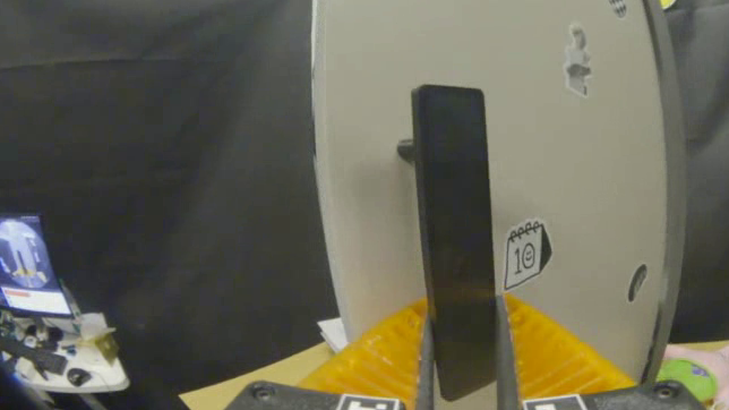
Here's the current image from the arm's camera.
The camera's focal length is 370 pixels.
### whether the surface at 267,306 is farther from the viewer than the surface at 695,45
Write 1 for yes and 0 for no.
1

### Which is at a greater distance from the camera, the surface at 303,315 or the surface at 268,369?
the surface at 303,315

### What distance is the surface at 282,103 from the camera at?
approximately 46.3 in

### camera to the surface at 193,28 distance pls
approximately 37.3 in

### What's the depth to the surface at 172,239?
approximately 40.5 in

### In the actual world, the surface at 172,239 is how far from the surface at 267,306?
approximately 15.8 in

